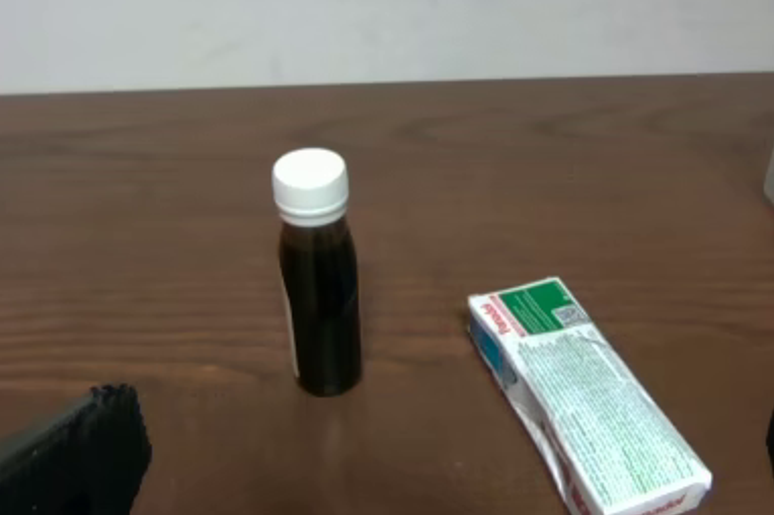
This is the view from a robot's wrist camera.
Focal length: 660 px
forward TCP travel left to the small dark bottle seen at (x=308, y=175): 162 millimeters
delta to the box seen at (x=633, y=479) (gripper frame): Right by 71 millimeters; down by 133 millimeters; forward by 97 millimeters
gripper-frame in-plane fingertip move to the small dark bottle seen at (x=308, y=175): Left by 52 millimeters; down by 40 millimeters
